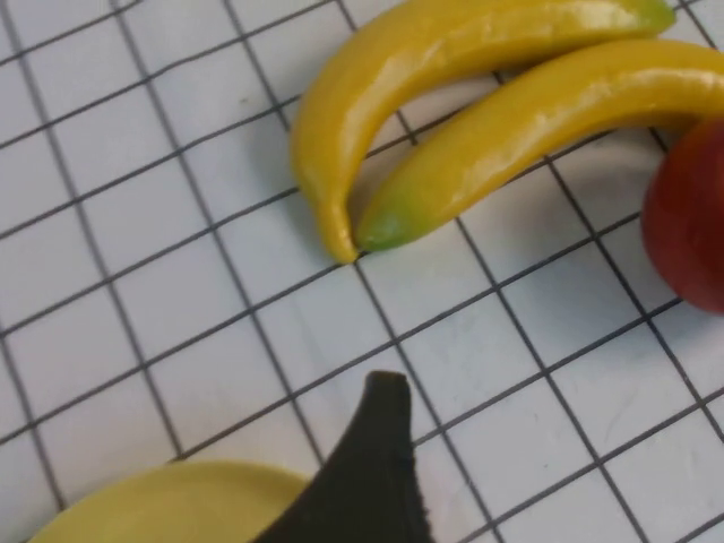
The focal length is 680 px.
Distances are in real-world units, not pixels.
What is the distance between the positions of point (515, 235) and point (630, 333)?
0.06 m

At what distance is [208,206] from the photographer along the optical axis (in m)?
0.30

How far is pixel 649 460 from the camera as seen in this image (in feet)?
0.88

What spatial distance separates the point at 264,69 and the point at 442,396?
172 mm

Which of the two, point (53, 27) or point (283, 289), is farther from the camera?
point (53, 27)

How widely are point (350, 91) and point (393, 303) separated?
9.0cm

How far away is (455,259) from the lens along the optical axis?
11.51 inches

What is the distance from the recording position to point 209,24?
32.9 centimetres

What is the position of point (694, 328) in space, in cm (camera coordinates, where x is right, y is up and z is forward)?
(13.6, -1.9, 27.9)

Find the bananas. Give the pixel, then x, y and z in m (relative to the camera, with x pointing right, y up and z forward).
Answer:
[453,125], at (0.039, 0.063, 0.277)

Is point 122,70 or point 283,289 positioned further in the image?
point 122,70

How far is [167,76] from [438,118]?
128mm

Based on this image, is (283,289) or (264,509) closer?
(264,509)

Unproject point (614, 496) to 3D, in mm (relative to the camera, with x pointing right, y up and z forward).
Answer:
(99, -83, 265)

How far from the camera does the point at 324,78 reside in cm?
28.9

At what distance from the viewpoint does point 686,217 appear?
0.24m

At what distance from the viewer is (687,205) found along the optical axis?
0.24 m

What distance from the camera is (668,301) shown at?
0.927 feet
